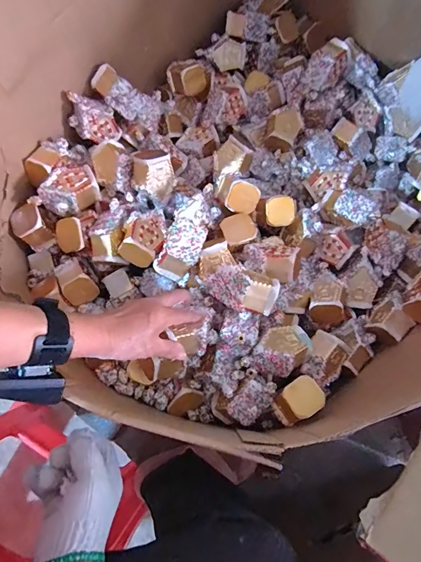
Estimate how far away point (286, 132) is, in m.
0.652
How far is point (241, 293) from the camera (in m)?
0.443
